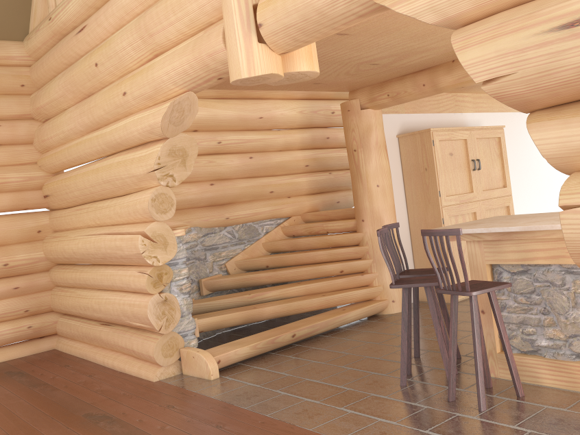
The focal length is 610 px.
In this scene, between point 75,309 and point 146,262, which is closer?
point 146,262

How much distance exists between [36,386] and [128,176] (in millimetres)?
2514

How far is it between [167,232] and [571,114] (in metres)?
4.38

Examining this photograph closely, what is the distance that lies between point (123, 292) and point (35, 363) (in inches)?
77.1

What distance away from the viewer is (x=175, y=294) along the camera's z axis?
6.47m

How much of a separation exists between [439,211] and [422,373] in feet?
11.1

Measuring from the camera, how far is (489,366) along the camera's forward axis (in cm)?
515

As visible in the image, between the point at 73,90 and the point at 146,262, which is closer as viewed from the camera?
the point at 146,262

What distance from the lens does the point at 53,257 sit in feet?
26.9

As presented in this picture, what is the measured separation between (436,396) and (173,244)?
3036mm

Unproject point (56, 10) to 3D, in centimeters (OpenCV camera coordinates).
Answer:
(-288, -255, 735)

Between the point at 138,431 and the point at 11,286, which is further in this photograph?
the point at 11,286

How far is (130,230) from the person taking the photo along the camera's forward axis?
6407 mm

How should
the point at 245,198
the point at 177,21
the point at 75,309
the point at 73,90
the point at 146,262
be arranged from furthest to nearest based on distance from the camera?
the point at 245,198 > the point at 75,309 > the point at 73,90 > the point at 146,262 > the point at 177,21

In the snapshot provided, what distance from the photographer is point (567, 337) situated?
4663 mm

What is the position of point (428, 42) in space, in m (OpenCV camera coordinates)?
(1.37, -1.72, 6.00)

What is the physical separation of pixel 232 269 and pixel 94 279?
193 centimetres

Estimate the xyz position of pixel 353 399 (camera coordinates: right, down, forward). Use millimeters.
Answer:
(511, 1475, 4976)

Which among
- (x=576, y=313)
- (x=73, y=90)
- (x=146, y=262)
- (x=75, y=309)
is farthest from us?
(x=75, y=309)

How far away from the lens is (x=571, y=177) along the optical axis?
2.85m

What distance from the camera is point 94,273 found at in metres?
7.28

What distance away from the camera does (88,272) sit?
745cm

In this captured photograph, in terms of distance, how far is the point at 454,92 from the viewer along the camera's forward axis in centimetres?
962
